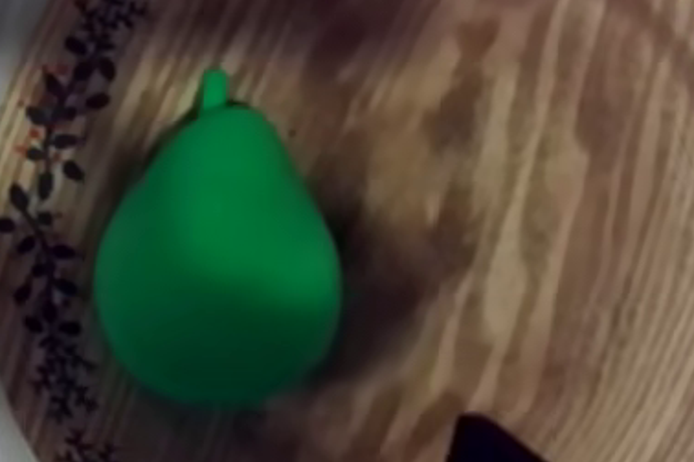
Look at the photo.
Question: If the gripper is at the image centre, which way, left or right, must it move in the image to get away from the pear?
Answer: Right.

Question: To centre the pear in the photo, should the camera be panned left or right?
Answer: Left.

